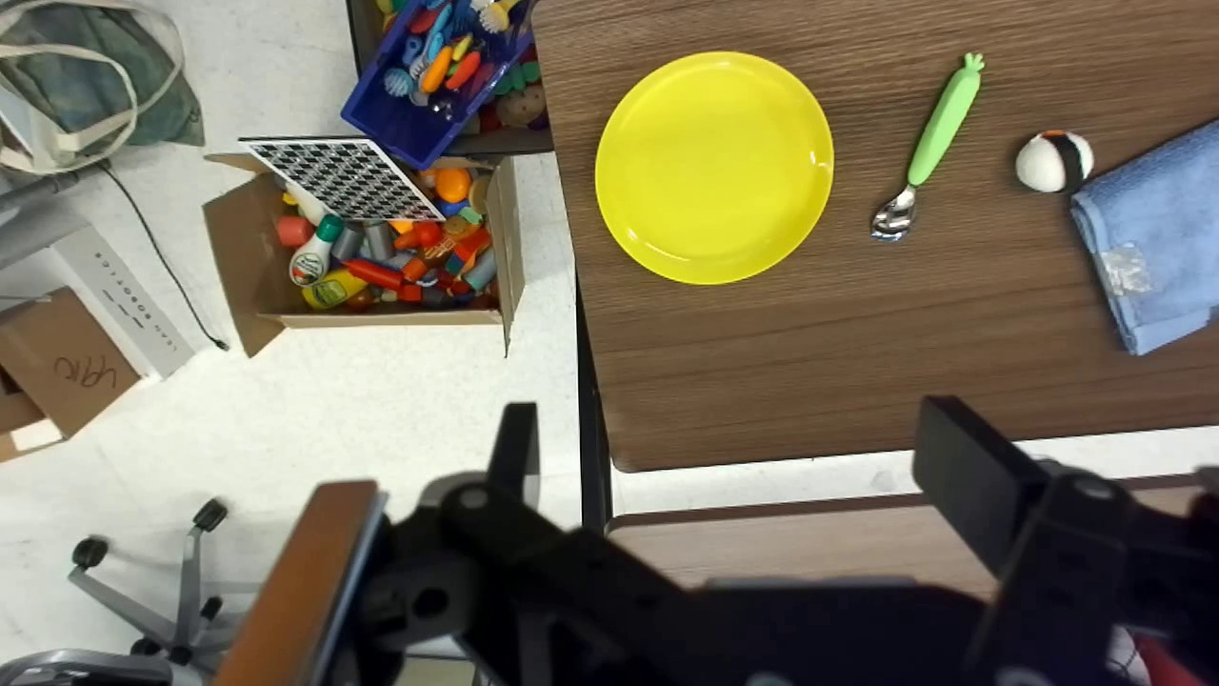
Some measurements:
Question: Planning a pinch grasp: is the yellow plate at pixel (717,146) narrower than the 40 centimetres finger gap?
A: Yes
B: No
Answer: A

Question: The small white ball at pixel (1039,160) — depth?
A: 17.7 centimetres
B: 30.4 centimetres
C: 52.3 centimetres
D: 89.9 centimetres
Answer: C

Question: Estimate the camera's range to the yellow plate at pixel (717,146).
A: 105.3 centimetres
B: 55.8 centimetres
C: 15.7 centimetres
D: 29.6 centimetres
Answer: B

